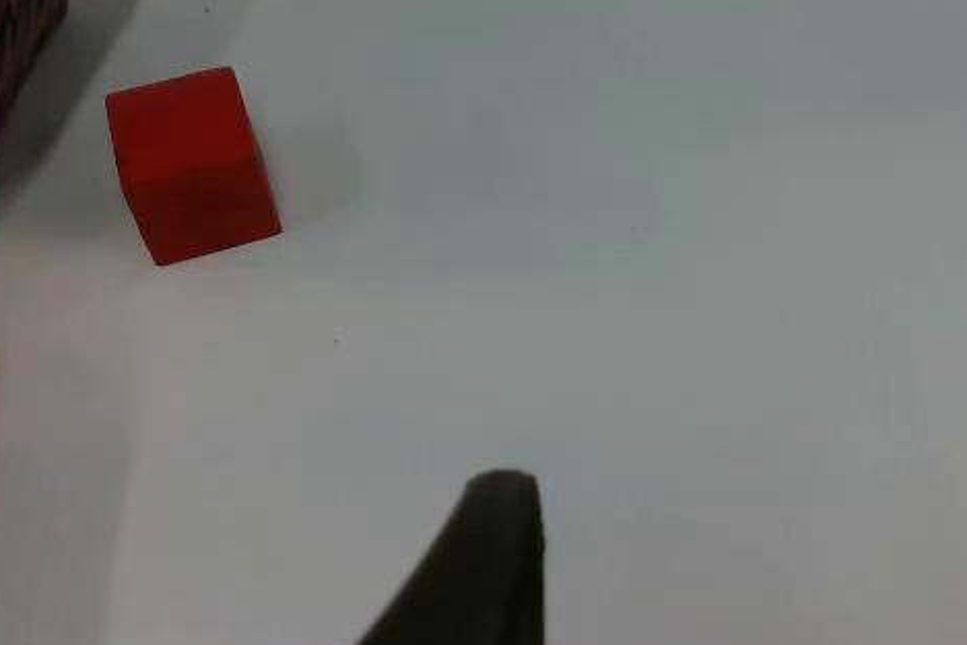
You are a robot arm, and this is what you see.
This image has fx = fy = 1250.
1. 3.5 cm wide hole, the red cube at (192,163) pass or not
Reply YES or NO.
NO.
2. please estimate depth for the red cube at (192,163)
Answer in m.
0.455
